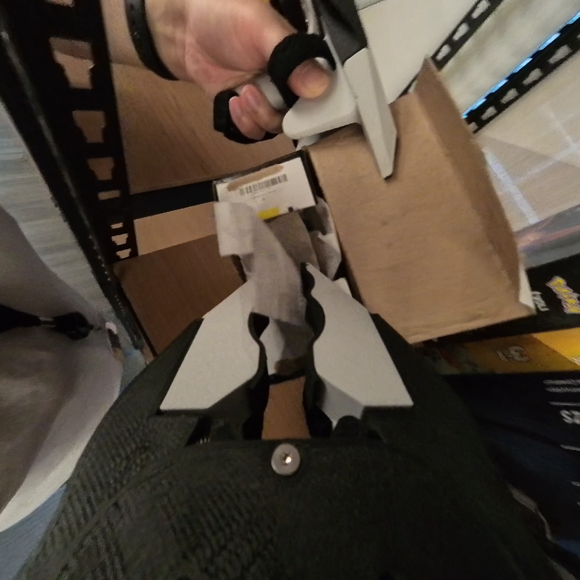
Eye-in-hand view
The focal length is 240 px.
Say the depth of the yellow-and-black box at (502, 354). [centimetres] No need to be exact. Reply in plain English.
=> The distance from the camera to the yellow-and-black box at (502, 354) is 32 centimetres.
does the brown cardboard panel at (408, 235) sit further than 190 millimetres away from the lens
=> no
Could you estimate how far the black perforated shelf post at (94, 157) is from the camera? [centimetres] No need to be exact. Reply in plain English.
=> From the viewpoint of this photo, the black perforated shelf post at (94, 157) is 14 centimetres away.
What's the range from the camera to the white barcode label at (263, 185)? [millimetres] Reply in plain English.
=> In this image, the depth of the white barcode label at (263, 185) is roughly 146 millimetres.
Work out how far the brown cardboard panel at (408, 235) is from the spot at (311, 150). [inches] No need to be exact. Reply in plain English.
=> The Euclidean distance from the brown cardboard panel at (408, 235) to the spot at (311, 150) measures 3 inches.
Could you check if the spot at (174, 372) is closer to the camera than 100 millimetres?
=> yes
